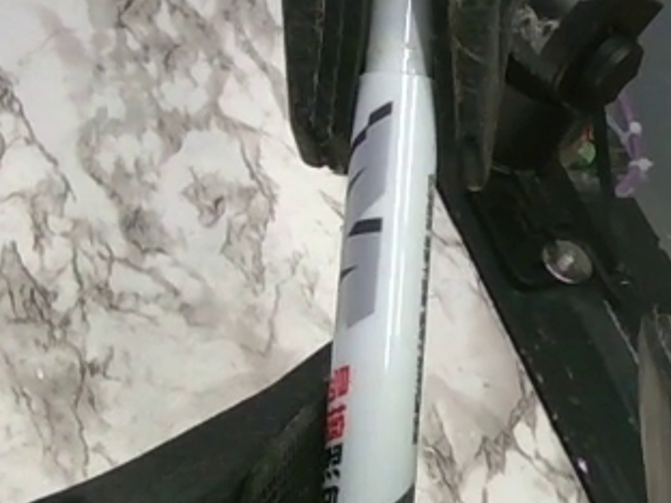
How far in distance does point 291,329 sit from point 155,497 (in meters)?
0.347

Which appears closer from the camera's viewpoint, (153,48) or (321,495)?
(321,495)

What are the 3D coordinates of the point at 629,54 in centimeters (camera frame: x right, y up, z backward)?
(14.0, 9.5, -43.1)

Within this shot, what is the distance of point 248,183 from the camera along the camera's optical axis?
476 mm

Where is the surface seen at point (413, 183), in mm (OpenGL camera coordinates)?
(9, 8, -107)

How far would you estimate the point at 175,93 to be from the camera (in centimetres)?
50.0

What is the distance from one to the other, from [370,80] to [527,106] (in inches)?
15.31

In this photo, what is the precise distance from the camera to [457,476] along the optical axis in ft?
1.325

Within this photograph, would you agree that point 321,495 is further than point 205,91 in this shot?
No

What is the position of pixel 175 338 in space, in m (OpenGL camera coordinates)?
(-0.063, -0.035, -0.412)

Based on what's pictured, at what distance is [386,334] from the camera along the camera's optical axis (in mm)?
104

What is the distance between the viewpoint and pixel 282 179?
1.588ft

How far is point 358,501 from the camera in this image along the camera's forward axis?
0.099 m

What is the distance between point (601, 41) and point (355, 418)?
1.225ft

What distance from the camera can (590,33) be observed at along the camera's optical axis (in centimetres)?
42.4

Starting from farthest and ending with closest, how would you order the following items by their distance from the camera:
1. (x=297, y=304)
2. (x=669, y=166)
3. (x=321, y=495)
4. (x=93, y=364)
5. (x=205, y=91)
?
1. (x=669, y=166)
2. (x=205, y=91)
3. (x=297, y=304)
4. (x=93, y=364)
5. (x=321, y=495)

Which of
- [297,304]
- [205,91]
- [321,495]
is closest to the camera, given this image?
[321,495]

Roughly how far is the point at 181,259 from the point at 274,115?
0.363 ft

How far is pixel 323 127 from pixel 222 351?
308 mm

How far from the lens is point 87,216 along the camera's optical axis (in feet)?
1.439

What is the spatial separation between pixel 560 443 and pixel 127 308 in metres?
0.198

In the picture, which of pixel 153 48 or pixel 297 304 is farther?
pixel 153 48

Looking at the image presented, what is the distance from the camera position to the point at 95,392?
0.389 meters
